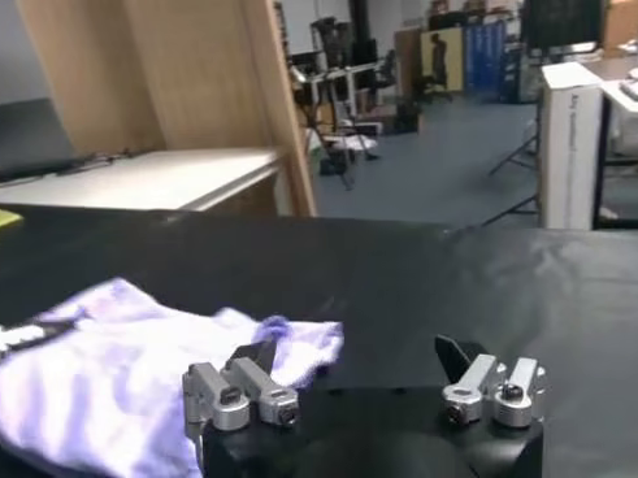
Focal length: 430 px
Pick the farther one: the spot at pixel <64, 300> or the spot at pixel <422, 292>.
The spot at pixel <64, 300>.

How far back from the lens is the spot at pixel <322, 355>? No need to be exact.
About 36 cm.

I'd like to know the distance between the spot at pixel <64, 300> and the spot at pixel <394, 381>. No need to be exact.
About 45 cm.

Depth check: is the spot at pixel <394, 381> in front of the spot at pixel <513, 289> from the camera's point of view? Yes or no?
Yes.

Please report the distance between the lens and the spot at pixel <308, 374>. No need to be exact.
About 35 cm.

